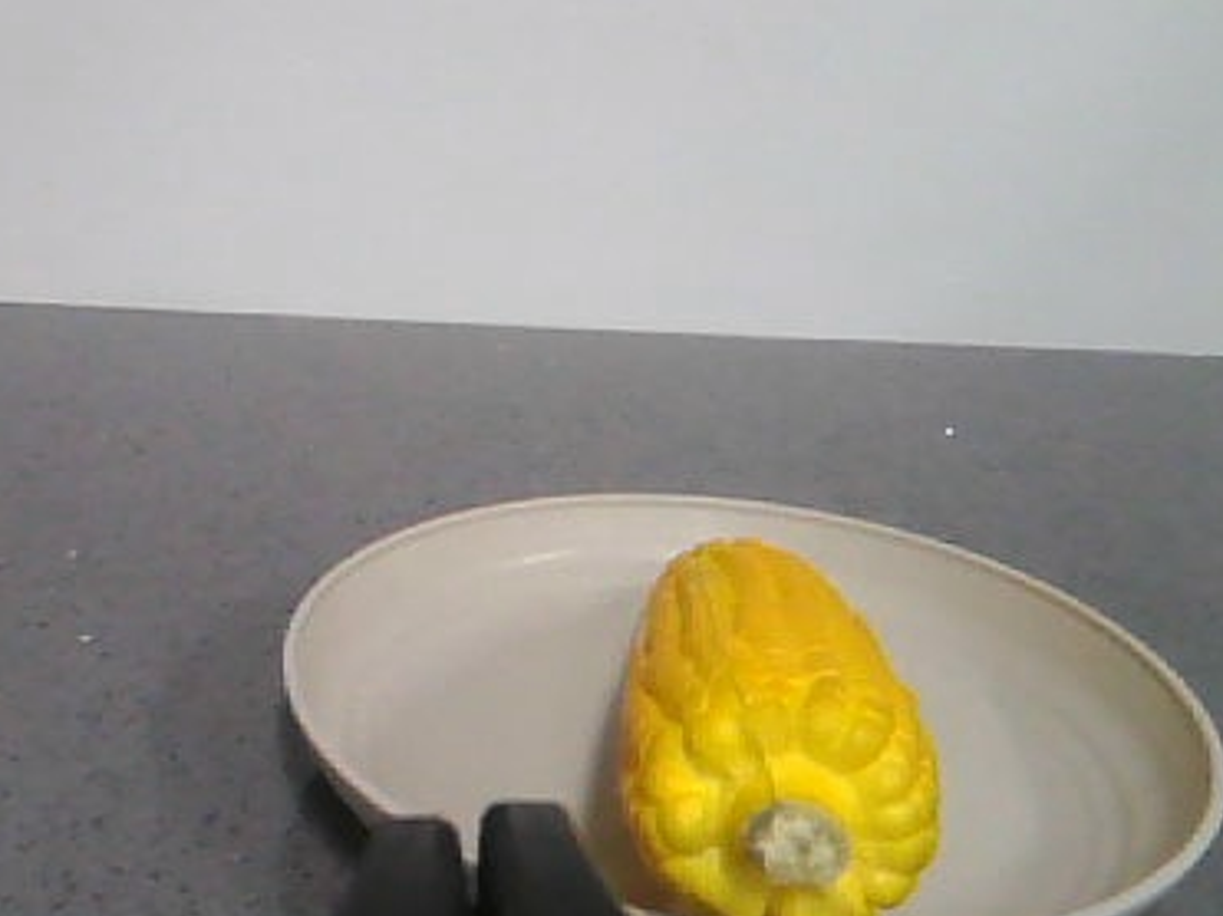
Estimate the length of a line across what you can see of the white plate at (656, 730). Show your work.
True size ≈ 18.6 cm
Endpoints: (283, 668), (1217, 824)
Size in pixels = √((1217 − 283)² + (824 − 668)²) = 947 px
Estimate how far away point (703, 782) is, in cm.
27.8
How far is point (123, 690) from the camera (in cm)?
38.3
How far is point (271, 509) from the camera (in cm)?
49.3
